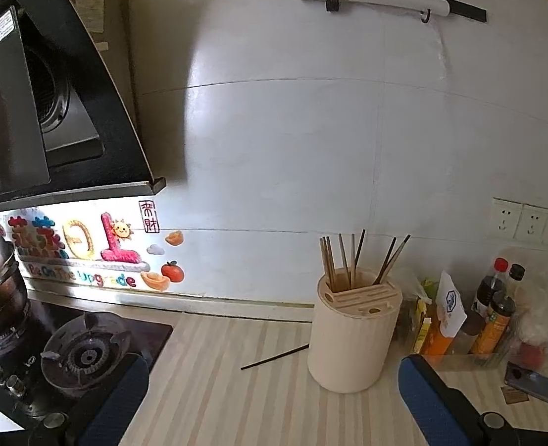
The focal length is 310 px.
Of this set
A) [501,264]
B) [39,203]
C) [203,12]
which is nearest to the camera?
[203,12]

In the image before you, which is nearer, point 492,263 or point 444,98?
point 444,98

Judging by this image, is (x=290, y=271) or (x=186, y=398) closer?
(x=186, y=398)

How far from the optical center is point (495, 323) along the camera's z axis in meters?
0.438

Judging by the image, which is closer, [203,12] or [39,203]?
[203,12]

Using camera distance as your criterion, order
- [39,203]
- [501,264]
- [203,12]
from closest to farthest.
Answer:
[203,12] → [501,264] → [39,203]

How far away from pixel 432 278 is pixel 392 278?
113mm

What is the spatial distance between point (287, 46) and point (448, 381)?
2.207 ft

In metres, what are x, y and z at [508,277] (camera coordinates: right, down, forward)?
(0.429, 0.081, 0.426)

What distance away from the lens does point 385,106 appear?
44.5 cm

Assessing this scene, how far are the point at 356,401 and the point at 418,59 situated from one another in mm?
591

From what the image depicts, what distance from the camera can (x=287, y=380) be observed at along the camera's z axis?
50.6 centimetres

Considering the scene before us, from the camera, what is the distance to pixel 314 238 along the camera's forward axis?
0.566m

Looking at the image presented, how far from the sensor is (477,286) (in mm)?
549

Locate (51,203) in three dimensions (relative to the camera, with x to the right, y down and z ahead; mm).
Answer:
(-468, -60, 518)

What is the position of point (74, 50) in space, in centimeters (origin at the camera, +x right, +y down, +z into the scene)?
(-26.3, -24.4, 29.4)

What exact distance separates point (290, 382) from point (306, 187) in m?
0.355

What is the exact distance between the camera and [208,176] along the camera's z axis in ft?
1.774

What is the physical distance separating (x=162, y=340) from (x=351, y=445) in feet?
1.447

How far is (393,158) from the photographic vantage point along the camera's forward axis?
48.0 cm

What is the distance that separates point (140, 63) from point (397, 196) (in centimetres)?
51.6

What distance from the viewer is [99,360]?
0.501 metres

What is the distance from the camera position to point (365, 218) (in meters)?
0.534
